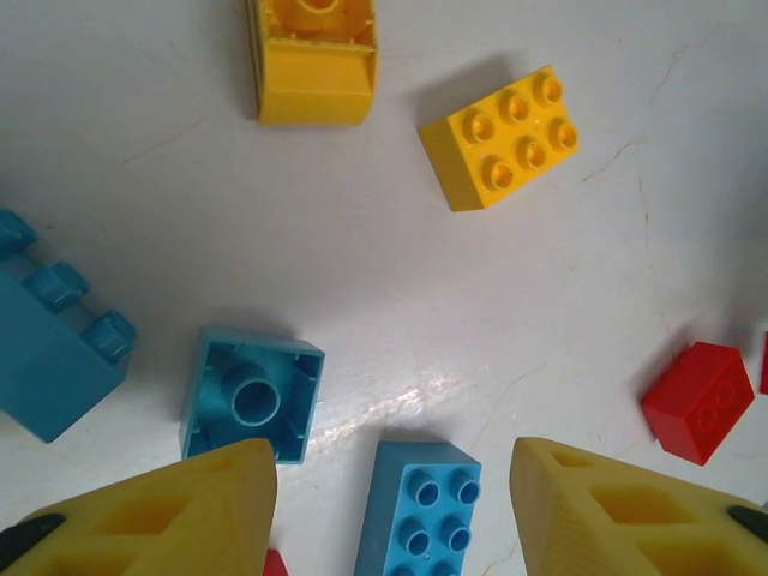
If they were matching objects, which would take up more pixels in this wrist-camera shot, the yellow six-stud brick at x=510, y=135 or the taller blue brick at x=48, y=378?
the taller blue brick

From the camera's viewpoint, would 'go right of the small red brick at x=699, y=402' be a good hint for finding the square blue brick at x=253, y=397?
no

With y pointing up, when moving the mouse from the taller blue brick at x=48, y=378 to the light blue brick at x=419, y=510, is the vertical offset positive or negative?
negative

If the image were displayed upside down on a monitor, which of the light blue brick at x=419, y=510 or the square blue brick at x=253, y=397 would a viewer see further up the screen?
the light blue brick

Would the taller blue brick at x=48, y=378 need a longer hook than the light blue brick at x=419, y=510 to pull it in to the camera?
no

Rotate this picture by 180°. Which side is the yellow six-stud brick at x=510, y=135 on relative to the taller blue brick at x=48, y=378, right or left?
left

